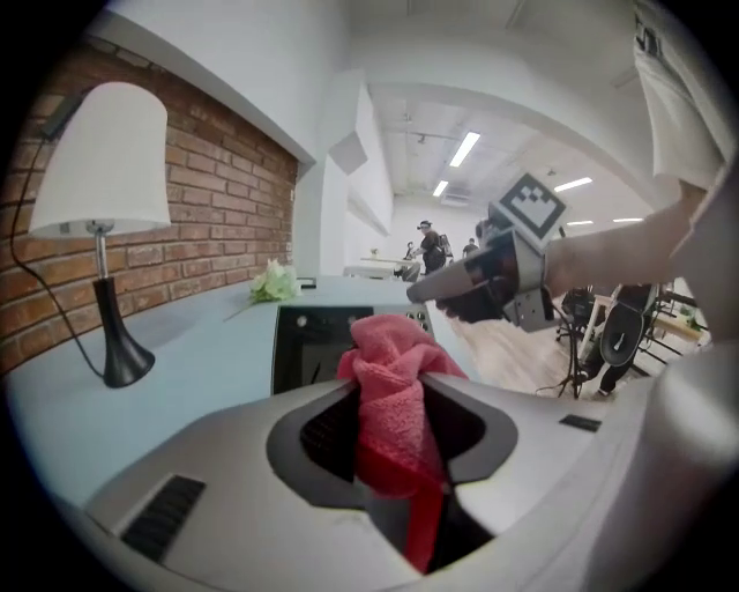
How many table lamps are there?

There is one table lamp.

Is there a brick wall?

Yes, on the left.

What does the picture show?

A gripper holds a reddish-pink cloth near a light blue surface with a lamp and a pale flower, with a person's arm and a bright room beyond.

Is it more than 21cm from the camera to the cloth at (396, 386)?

No

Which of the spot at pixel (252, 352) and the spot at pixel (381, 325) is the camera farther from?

the spot at pixel (252, 352)

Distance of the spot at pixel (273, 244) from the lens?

That's 81.0cm.

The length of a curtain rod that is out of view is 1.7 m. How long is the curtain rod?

The curtain rod is 1.7 m long.

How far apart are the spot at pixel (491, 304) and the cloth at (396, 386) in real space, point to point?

Somewhere around 16.0cm.

